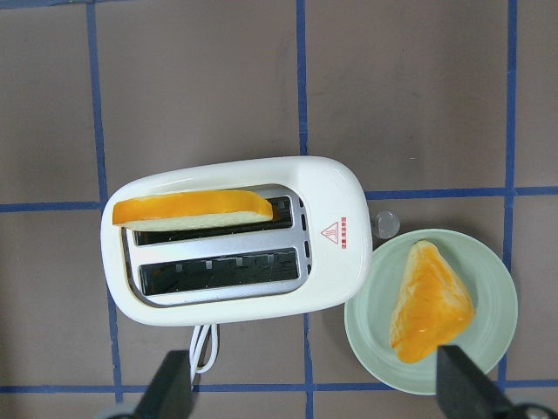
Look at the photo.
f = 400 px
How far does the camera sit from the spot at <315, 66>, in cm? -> 47.0
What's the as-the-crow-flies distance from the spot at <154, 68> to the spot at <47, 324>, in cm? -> 35.5
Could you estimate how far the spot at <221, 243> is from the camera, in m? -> 0.332
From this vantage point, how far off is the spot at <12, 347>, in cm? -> 52.7
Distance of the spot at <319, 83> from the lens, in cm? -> 47.2
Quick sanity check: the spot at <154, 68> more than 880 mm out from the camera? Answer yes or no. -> No
